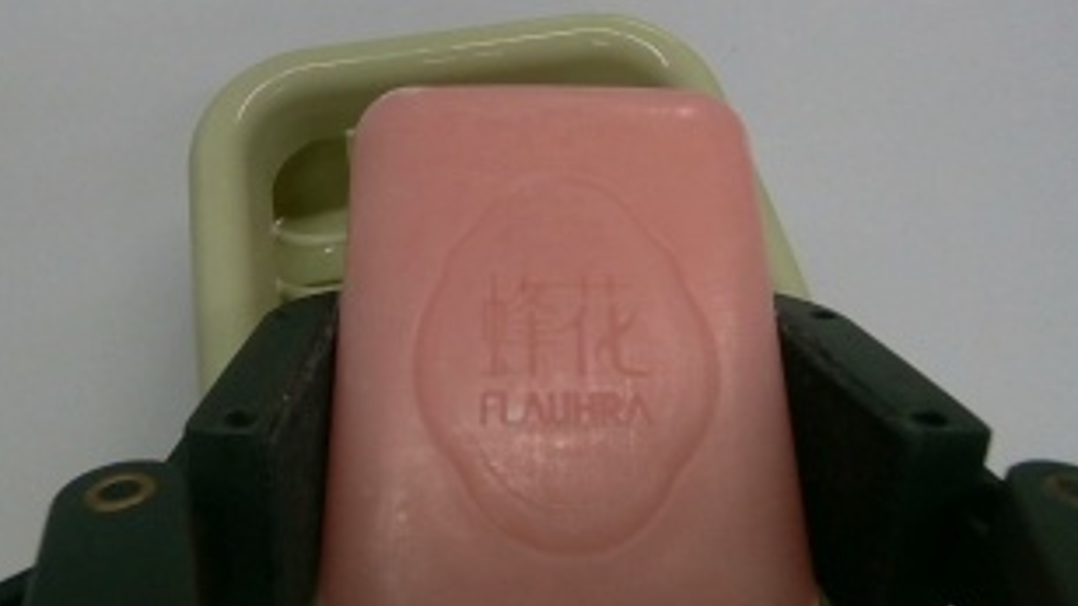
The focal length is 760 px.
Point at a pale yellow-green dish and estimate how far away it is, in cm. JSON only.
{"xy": [278, 120], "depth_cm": 12.0}
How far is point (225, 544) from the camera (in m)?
0.07
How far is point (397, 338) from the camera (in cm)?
8.0
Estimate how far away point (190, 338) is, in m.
0.14
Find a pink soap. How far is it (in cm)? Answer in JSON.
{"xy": [565, 565], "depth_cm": 7.2}
